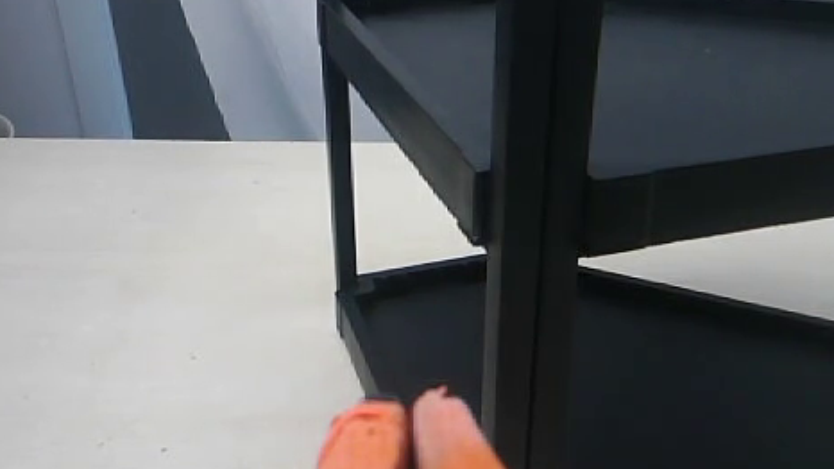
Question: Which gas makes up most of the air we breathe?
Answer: Nitrogen

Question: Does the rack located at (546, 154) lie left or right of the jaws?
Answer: right

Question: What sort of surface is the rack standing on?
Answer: A pale, flat tabletop

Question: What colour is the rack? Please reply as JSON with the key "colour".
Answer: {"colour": "black"}

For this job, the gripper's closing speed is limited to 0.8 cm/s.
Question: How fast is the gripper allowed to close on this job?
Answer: The gripper may close at up to 0.8 cm/s.

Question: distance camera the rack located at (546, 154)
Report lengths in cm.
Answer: ~21.9 cm

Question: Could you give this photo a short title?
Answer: Gripper Approaching a Tiered Rack

